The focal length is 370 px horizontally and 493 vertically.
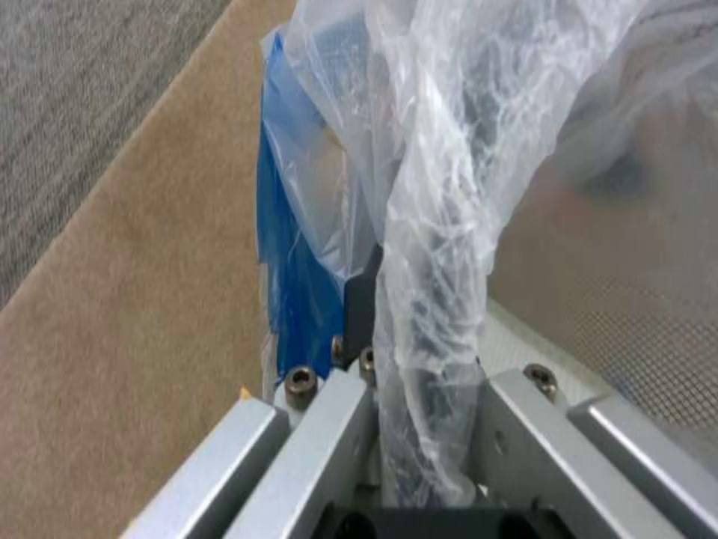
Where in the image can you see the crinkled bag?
(449, 188)

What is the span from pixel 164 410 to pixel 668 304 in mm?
453

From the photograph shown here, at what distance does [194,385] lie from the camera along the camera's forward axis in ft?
1.372

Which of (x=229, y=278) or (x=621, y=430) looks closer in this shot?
(x=621, y=430)

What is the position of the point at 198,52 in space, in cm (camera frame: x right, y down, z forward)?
(-21.1, -21.8, 48.0)

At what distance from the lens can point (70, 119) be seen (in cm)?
42.7

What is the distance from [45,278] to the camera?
1.296 ft

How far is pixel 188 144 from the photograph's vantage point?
1.483 ft

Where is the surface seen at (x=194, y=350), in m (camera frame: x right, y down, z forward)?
(-0.191, 0.069, 0.422)

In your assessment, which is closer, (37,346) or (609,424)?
(609,424)

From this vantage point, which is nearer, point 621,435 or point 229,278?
point 621,435

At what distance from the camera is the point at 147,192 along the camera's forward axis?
0.429m

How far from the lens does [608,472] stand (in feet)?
0.219

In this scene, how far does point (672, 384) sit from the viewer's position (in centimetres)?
19.9

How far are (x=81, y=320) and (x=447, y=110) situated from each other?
0.460 metres

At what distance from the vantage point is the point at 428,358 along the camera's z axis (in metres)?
0.089

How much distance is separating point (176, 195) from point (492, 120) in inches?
16.95

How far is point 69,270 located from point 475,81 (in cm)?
46.9
